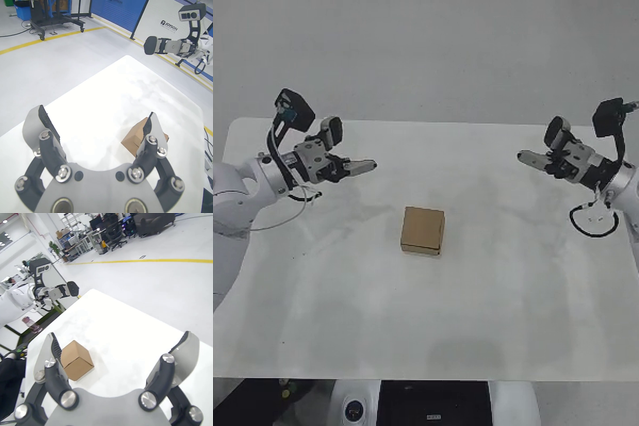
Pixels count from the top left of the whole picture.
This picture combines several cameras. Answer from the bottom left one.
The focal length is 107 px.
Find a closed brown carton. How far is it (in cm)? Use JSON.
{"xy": [76, 358], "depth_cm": 31.0}
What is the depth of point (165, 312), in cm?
113.2
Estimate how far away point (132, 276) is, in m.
1.922
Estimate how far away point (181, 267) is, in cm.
151.0
